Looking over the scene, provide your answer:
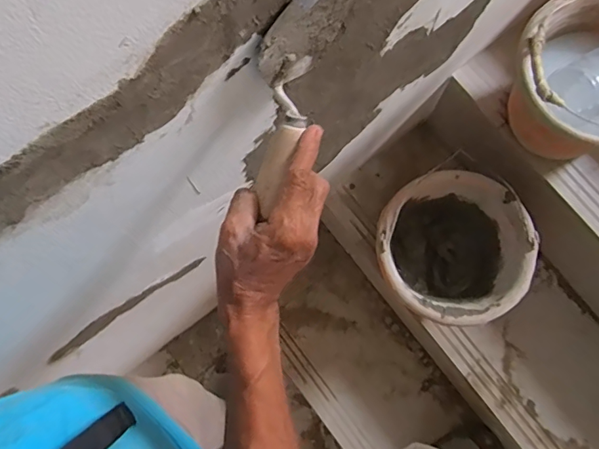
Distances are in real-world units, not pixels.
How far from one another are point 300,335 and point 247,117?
0.718m

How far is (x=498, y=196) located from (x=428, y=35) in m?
0.332

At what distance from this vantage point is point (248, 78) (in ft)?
1.201

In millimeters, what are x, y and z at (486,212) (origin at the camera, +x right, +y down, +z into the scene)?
(321, -20, 794)

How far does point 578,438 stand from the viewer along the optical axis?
32.03 inches

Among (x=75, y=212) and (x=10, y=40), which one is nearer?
(x=10, y=40)

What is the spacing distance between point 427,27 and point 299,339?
0.728 metres

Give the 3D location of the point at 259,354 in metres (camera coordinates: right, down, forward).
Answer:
(-0.033, 0.107, 0.378)

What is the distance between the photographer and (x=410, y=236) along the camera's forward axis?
91.2 cm

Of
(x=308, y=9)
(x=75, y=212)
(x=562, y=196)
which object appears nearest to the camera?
(x=308, y=9)

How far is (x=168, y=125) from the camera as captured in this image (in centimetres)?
35.1

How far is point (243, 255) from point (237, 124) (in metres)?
0.132

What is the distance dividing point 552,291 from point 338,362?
455 mm

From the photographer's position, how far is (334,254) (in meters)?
1.064

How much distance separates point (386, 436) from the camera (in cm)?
97.8

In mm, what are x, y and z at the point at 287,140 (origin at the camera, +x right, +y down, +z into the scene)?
(-10, -68, 370)

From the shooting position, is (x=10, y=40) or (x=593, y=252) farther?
(x=593, y=252)

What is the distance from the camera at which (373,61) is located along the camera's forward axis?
1.666ft

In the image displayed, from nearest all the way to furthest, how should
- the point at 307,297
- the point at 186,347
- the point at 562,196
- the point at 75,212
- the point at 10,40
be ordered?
the point at 10,40 < the point at 75,212 < the point at 562,196 < the point at 307,297 < the point at 186,347

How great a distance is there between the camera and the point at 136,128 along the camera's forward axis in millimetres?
325

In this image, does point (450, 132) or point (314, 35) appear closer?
point (314, 35)

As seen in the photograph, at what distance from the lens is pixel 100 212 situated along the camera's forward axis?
1.289 ft

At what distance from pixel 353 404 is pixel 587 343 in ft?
1.542
